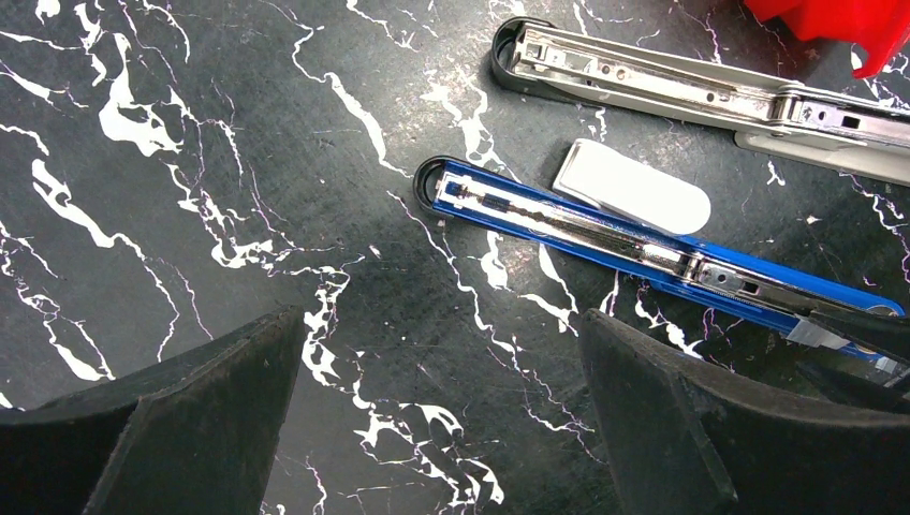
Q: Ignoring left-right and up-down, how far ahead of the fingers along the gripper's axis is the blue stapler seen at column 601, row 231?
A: ~7.5 centimetres
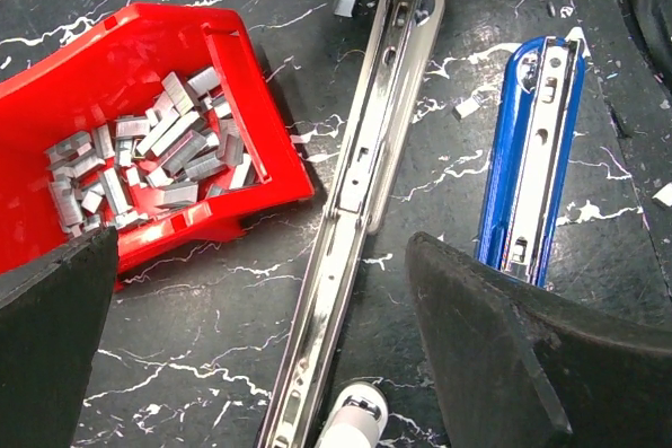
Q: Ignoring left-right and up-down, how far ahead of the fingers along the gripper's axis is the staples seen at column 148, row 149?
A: ~13.1 centimetres
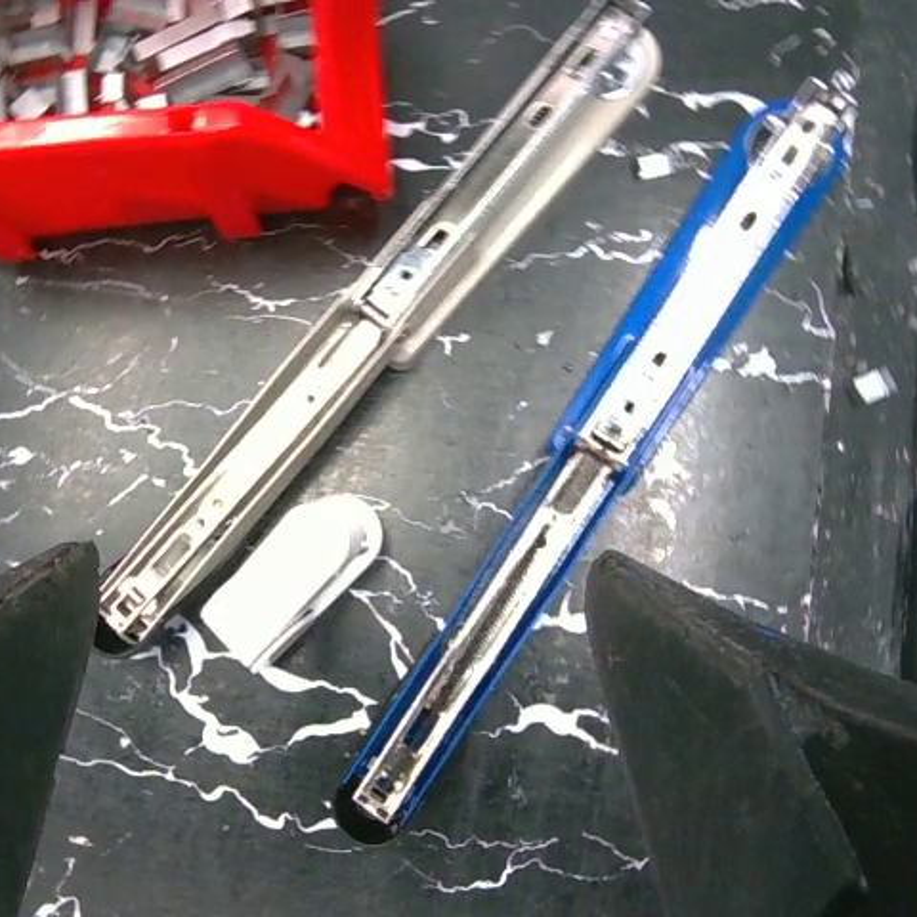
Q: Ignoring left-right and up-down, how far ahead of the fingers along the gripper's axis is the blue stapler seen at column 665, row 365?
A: ~10.8 centimetres
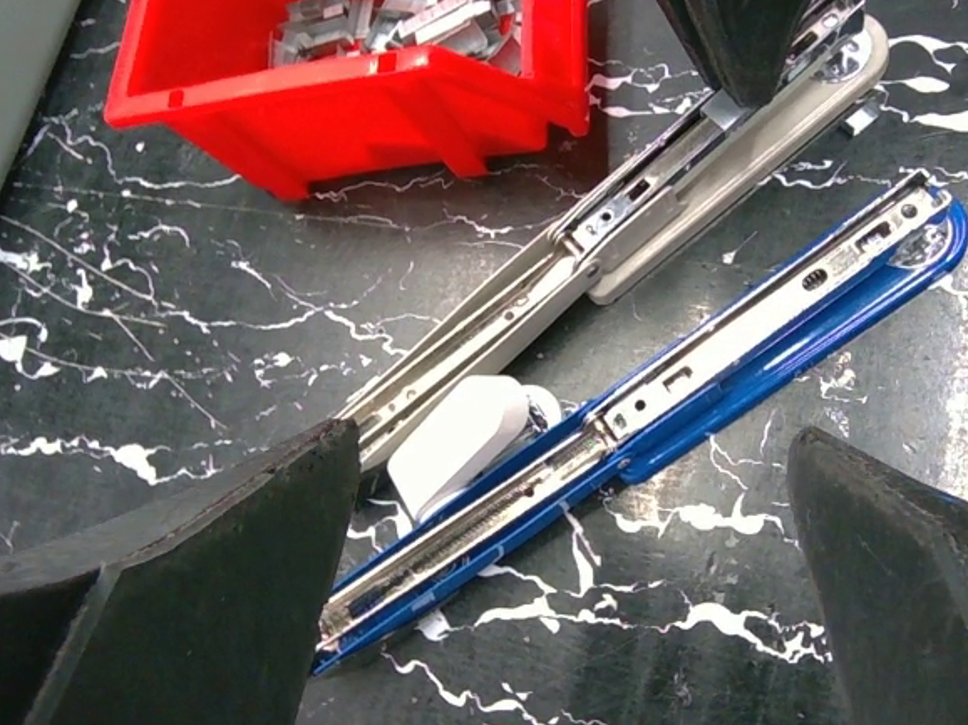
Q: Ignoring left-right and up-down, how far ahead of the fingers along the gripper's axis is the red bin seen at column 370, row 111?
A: ~16.3 centimetres
